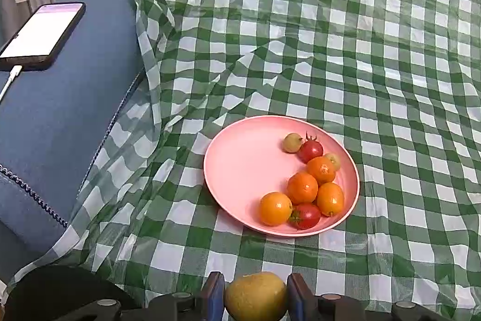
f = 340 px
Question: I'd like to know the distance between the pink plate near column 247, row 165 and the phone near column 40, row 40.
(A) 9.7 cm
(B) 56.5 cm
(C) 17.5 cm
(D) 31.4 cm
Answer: D

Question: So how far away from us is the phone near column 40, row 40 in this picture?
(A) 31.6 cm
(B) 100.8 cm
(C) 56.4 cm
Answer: A

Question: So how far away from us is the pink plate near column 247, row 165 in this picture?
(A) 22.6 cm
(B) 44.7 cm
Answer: B

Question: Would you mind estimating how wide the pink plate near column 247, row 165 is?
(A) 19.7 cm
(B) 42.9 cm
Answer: A

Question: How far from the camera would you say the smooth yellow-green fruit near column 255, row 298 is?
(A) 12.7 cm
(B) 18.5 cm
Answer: A

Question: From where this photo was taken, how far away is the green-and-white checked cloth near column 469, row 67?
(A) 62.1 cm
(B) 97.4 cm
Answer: A

